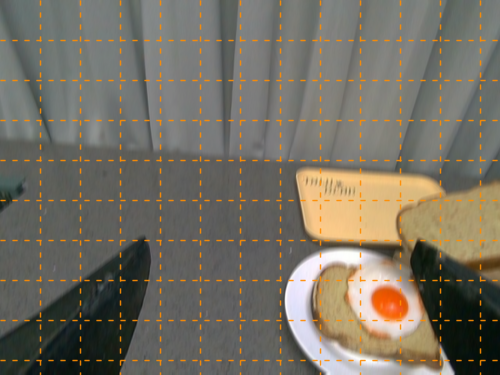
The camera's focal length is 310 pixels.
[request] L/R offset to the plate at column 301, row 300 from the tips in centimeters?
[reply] Right 5.5 centimetres.
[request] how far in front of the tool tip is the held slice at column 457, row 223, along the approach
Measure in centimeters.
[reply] Approximately 19.8 centimetres.
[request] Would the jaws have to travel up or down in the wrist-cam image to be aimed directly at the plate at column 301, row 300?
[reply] Down.
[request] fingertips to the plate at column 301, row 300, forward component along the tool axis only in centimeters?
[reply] Approximately 19.3 centimetres.
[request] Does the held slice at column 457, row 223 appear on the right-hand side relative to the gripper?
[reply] Yes.
